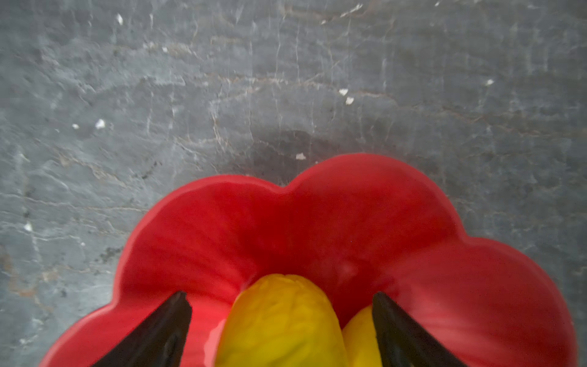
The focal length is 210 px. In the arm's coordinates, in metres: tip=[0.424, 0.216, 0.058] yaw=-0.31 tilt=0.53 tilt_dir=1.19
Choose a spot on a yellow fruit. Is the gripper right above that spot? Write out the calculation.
Yellow fruit: pixel (279, 327)
Going straight down, the gripper lands at: (281, 299)
Offset right in the picture ≈ -0.001 m
Offset up in the picture ≈ -0.004 m
Picture right, in the arm's axes = (cos(yaw), sin(yaw)) = (cos(-0.31), sin(-0.31)) = (0.952, -0.305)
Picture up, in the arm's axes = (-sin(yaw), cos(yaw)) = (0.305, 0.952)
Move = offset right * picture right + offset up * picture up = -0.001 * (0.952, -0.305) + (-0.004) * (0.305, 0.952) = (-0.002, -0.004) m
New position = tip + move = (0.424, 0.216) + (-0.002, -0.004) = (0.422, 0.212) m
Distance to move = sqrt((-0.002)^2 + (-0.004)^2) = 0.004 m
Lined up (within 0.02 m)? 0.004 < 0.02, so yes
